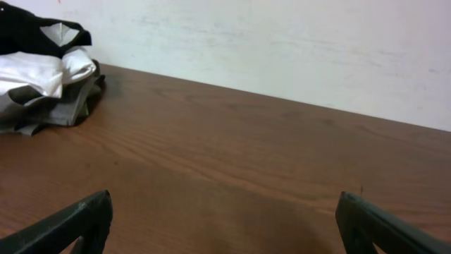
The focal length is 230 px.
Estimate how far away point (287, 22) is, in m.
0.52
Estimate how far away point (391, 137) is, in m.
0.49
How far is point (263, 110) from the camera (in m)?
0.55
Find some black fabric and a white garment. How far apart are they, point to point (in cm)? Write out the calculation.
Black fabric: at (22, 36), depth ≈ 39.8 cm
White garment: at (41, 71), depth ≈ 37.9 cm
Offset in the image plane ≈ 8.1 cm
Depth offset = 39.8 - 37.9 = 1.9 cm
Total distance = √(offset in the image plane² + depth offset²) = √(8.1² + 1.9²) = 8.3 cm
